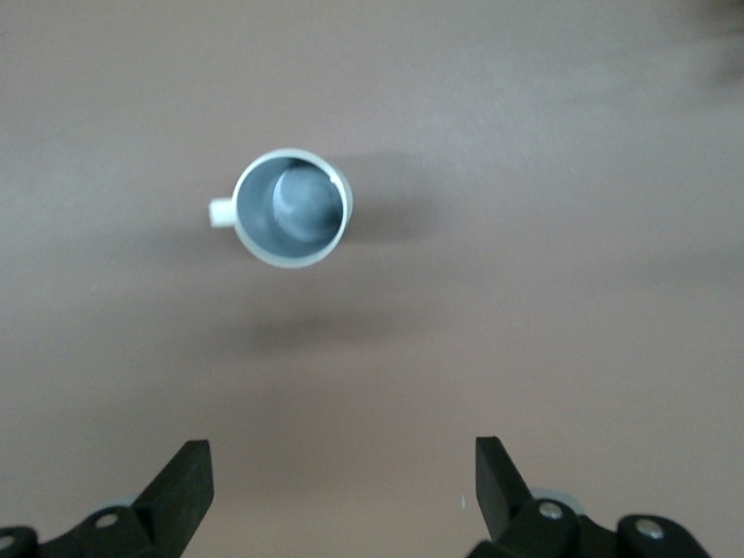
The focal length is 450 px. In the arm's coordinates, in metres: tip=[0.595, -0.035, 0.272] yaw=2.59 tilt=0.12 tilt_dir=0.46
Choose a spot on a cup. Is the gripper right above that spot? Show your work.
Cup: at (287, 209)
Spot straight below the gripper: (379, 281)
Offset right in the picture ≈ -0.084 m
Offset up in the picture ≈ 0.069 m
Picture right, in the arm's axes = (cos(yaw), sin(yaw)) = (cos(2.59), sin(2.59)) = (-0.852, 0.524)
Picture up, in the arm's axes = (-sin(yaw), cos(yaw)) = (-0.524, -0.852)
Move = offset right * picture right + offset up * picture up = -0.084 * (-0.852, 0.524) + 0.069 * (-0.524, -0.852) = (0.035, -0.103) m
Goal = tip + move = (0.595, -0.035) + (0.035, -0.103) = (0.630, -0.138) m
Length of the move = sqrt(0.035^2 + (-0.103)^2) = 0.109 m
Lined up (within 0.02 m)? 0.109 >= 0.02, so no
